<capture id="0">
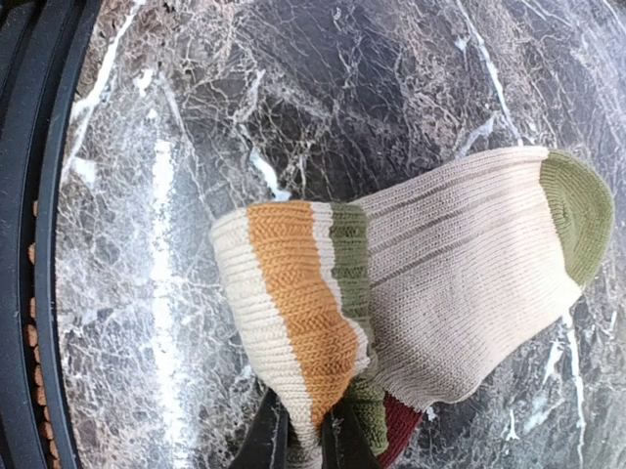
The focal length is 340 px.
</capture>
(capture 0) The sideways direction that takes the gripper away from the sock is left.
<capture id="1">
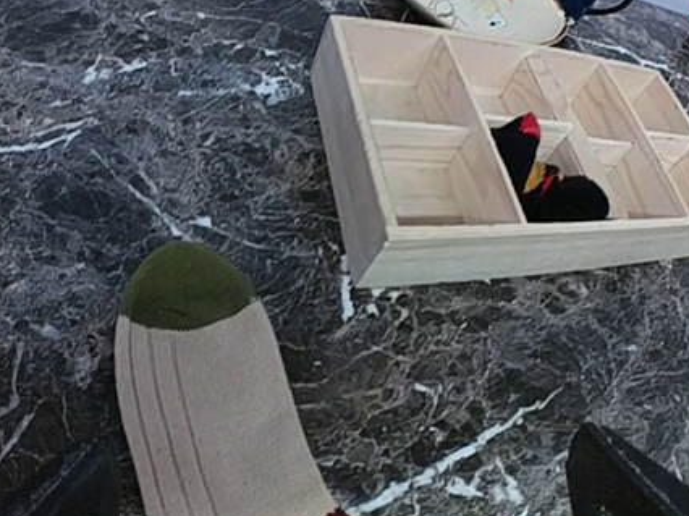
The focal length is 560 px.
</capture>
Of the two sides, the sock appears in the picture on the left.
